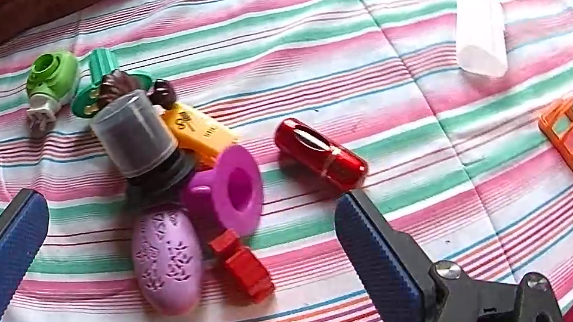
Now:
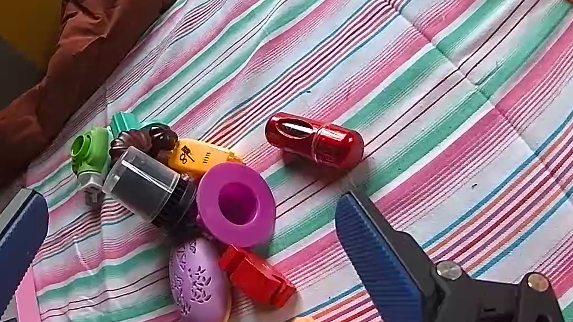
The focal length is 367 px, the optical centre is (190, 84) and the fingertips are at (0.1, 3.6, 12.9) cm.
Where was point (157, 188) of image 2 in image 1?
[154, 146]
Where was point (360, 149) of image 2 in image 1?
[363, 179]
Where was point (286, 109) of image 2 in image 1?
[292, 117]
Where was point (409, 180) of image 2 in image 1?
[396, 220]
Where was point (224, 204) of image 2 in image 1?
[229, 187]
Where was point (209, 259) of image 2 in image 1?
[189, 236]
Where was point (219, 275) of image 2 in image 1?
[198, 256]
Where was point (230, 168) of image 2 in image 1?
[241, 153]
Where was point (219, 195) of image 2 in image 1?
[229, 177]
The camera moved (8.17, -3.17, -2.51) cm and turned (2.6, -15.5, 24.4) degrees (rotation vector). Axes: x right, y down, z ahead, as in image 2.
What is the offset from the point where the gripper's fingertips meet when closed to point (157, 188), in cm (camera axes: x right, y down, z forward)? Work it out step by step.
Match in image 1: (154, 146)
Lens distortion: small
Without the rotation = (154, 146) rotated by (-2.6, 15.5, -24.4) degrees = (285, 153)
Shift in x = 285 - 157 = 128 px
Pixels from centre = 285 - 190 = 95 px
Depth = (focal length * move right - pixels from centre * move ahead) / shift = (367 * 8.17 - 95 * (-2.51)) / 128 = (2998.39 - (-238.45)) / 128 = 3236.84 / 128 = 25.3 cm
Right of the camera ≈ -2.4 cm
Down from the camera ≈ 7.3 cm
From the fingertips = (right, down, depth) - fingertips = (-2.4, 7.3, 25.3) - (0.1, 3.6, 12.9) = (-2.5, 3.7, 12.4) cm
Between the fingers? no
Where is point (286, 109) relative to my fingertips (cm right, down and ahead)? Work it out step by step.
Match in image 1: (292, 117)
Lens distortion: small
Without the rotation = (292, 117) rotated by (-2.6, 15.5, -24.4) degrees = (417, 65)
Shift in x = 417 - 286 = 131 px
Pixels from centre = 417 - 190 = 227 px
Depth = (focal length * move right - pixels from centre * move ahead) / shift = (367 * 8.17 - 227 * (-2.51)) / 131 = (2998.39 - (-569.77)) / 131 = 3568.16 / 131 = 27.2 cm
Right of the camera ≈ 7.3 cm
Down from the camera ≈ 1.9 cm
From the fingertips = (right, down, depth) - fingertips = (7.3, 1.9, 27.2) - (0.1, 3.6, 12.9) = (7.2, -1.7, 14.3) cm
Between the fingers? no
